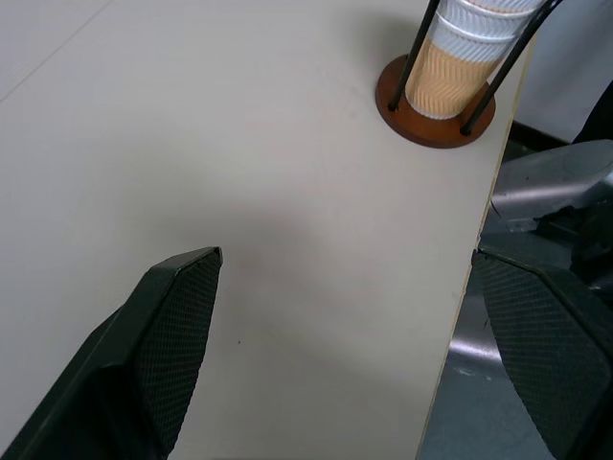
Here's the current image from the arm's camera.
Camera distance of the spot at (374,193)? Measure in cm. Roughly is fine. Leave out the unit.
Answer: 29
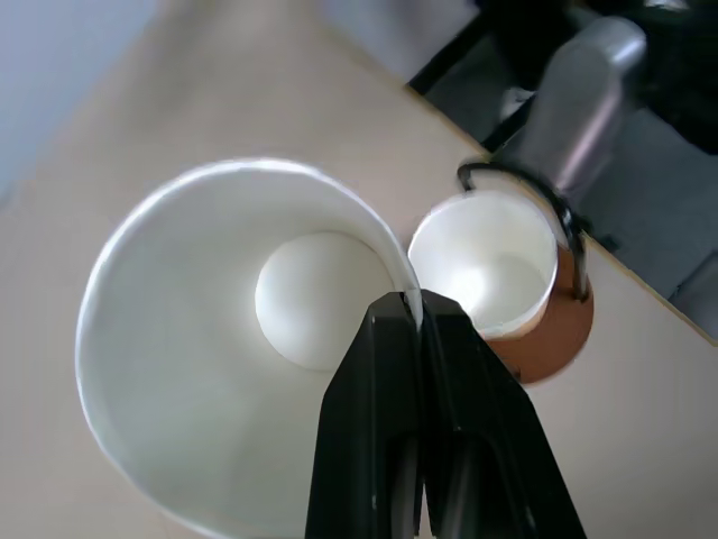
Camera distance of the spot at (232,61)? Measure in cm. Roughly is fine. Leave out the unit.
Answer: 45
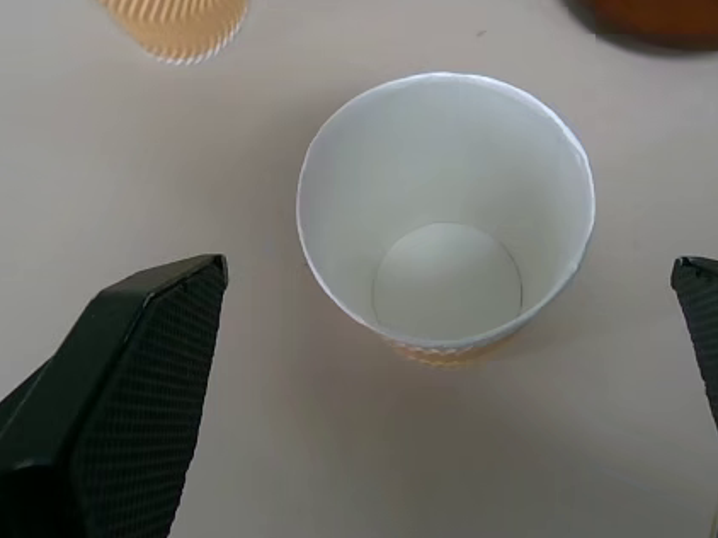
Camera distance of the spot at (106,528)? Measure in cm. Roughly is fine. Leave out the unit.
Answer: 7
